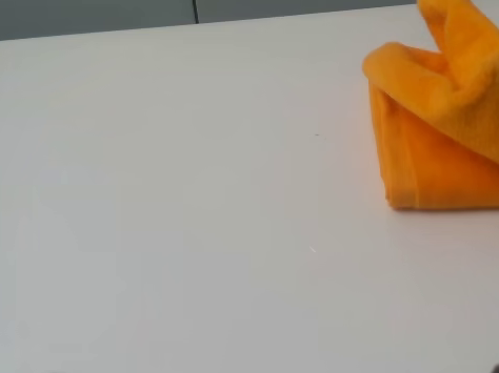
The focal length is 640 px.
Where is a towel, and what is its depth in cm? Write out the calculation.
Location: (480, 120)
Edge pixels: (475, 6), (475, 207)
Size in the image = 207 - 6 = 201 px
Actual size ~ 15.0 cm
Depth = focal length * actual size / size in the image = 640 * 15.0 / 201 = 47.8 cm
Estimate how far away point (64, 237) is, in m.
0.49
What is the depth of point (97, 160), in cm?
54.7
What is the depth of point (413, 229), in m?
0.48
